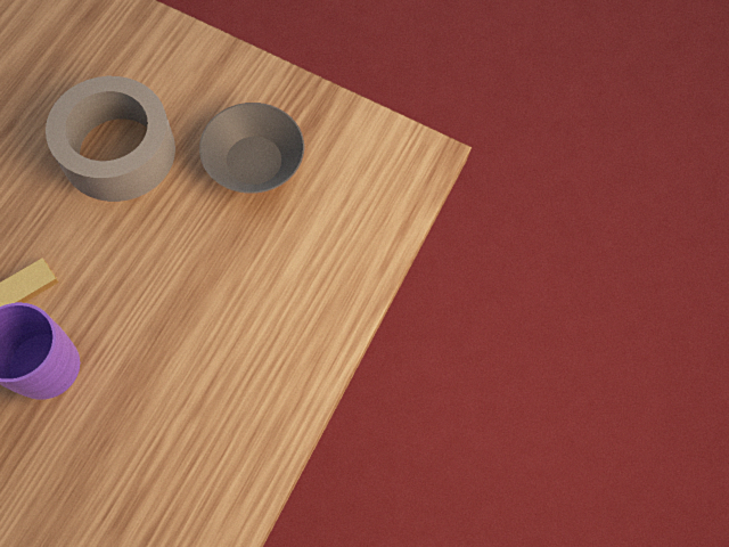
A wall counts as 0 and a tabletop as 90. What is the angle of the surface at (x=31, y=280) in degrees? 90°
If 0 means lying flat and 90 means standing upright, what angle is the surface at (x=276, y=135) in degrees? 48°
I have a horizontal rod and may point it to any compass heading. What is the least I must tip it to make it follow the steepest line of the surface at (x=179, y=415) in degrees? 0°
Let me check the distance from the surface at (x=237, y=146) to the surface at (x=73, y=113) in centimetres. 15.6 centimeters
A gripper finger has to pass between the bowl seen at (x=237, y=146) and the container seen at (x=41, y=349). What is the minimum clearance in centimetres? 19.1 centimeters
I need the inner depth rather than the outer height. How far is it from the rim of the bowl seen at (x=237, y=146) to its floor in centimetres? 2.6 centimeters
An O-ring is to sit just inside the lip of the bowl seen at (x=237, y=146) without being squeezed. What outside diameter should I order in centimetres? 9.7 centimeters
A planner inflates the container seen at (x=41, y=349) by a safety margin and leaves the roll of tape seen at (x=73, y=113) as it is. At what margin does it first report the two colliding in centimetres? 13.5 centimeters
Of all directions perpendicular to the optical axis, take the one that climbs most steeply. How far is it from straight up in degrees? 68°
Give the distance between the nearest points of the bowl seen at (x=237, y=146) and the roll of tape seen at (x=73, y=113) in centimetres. 3.0 centimeters
